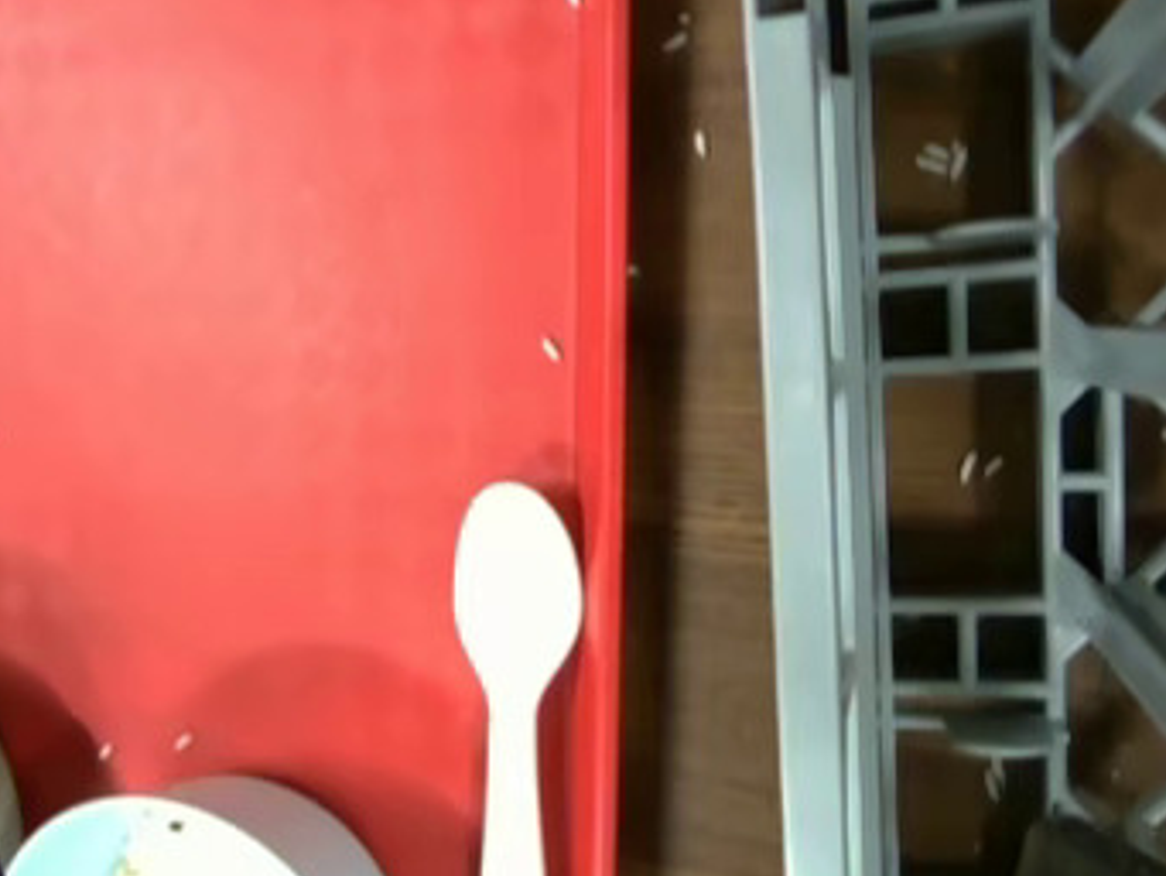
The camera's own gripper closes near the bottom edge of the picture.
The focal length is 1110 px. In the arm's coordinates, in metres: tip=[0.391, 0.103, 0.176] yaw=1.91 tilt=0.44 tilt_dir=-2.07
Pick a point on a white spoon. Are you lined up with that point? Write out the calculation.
White spoon: pixel (521, 593)
Going straight down, the gripper lands at: (731, 532)
Error right in the image: about -0.051 m
Error up in the image: about -0.017 m
Image right, in the arm's axes = (cos(yaw), sin(yaw)) = (cos(1.91), sin(1.91)) = (-0.333, 0.943)
Image up, in the arm's axes = (-sin(yaw), cos(yaw)) = (-0.943, -0.333)
Move = error right * image right + error up * image up = -0.051 * (-0.333, 0.943) + (-0.017) * (-0.943, -0.333) = (0.033, -0.042) m
Goal = tip + move = (0.391, 0.103) + (0.033, -0.042) = (0.424, 0.061) m
Distance to move = sqrt(0.033^2 + (-0.042)^2) = 0.053 m
Lined up (within 0.02 m)? 0.053 >= 0.02, so no
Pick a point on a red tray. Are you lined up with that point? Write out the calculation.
Red tray: pixel (162, 107)
Going straight down, the gripper lands at: (731, 532)
Error right in the image: about -0.157 m
Error up in the image: about 0.108 m
Image right, in the arm's axes = (cos(yaw), sin(yaw)) = (cos(1.91), sin(1.91)) = (-0.333, 0.943)
Image up, in the arm's axes = (-sin(yaw), cos(yaw)) = (-0.943, -0.333)
Move = error right * image right + error up * image up = -0.157 * (-0.333, 0.943) + 0.108 * (-0.943, -0.333) = (-0.050, -0.184) m
Goal = tip + move = (0.391, 0.103) + (-0.050, -0.184) = (0.341, -0.081) m
Distance to move = sqrt((-0.050)^2 + (-0.184)^2) = 0.191 m
Lined up (within 0.02 m)? 0.191 >= 0.02, so no
